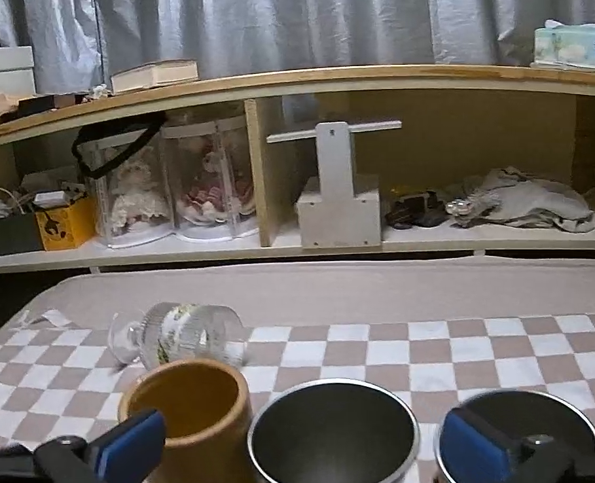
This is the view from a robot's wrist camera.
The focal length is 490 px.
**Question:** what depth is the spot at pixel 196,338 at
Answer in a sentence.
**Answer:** The camera is 15.5 inches from the spot at pixel 196,338.

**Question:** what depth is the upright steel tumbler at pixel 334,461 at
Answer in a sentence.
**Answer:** The camera is 10.2 inches from the upright steel tumbler at pixel 334,461.

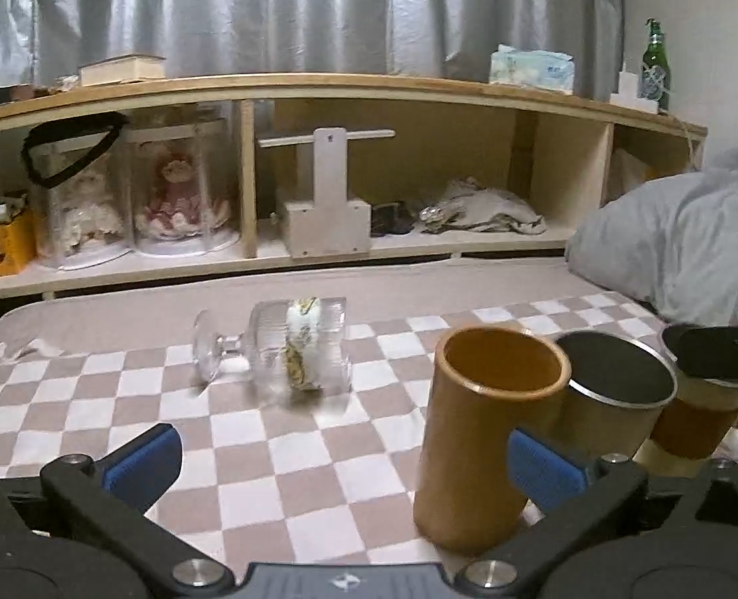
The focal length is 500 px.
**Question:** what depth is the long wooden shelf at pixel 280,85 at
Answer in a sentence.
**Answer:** The camera is 25.9 inches from the long wooden shelf at pixel 280,85.

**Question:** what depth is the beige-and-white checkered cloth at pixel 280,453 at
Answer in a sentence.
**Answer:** The camera is 13.1 inches from the beige-and-white checkered cloth at pixel 280,453.

